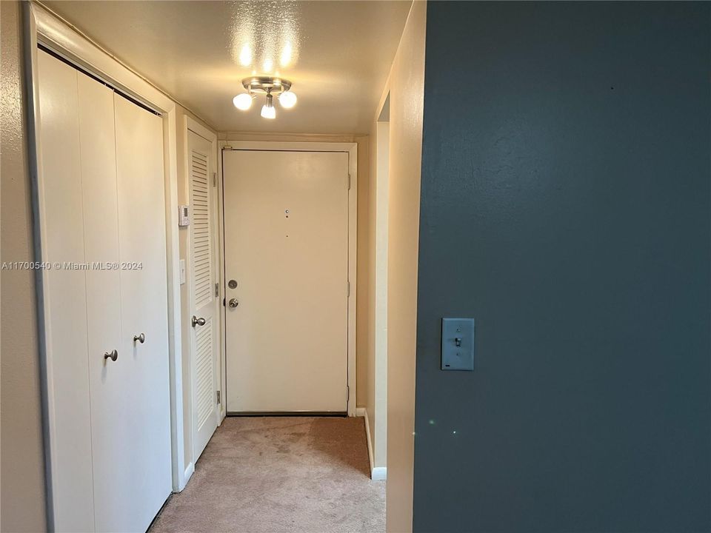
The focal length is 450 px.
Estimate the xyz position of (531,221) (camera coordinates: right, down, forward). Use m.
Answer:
(0.42, -0.11, 1.08)

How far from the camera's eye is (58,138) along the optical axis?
4.61ft

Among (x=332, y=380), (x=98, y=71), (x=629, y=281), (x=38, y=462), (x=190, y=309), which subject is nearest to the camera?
(x=629, y=281)

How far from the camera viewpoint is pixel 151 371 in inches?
82.4

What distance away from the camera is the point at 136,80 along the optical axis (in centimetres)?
186

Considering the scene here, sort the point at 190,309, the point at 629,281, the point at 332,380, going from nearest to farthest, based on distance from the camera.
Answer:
the point at 629,281 < the point at 190,309 < the point at 332,380

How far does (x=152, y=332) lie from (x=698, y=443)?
2.05 m

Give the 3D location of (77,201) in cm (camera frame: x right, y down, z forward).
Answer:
(-93, -22, 151)

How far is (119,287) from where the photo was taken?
180cm

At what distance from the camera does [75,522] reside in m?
1.50

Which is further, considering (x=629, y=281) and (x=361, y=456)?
(x=361, y=456)

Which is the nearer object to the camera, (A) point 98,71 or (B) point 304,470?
(A) point 98,71

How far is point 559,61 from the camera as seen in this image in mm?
1054

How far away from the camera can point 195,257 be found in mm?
2676

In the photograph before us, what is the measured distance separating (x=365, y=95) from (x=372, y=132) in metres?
0.77

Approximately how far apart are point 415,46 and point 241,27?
0.57m

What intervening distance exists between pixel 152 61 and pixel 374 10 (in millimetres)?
932

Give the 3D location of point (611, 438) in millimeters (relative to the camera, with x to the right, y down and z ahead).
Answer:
(636, 428, 1123)

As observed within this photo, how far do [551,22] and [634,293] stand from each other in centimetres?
67

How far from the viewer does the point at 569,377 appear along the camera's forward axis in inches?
43.7

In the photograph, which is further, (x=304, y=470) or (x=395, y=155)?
(x=304, y=470)

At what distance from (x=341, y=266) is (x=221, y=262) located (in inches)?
33.7

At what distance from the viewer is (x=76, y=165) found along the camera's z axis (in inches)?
59.4
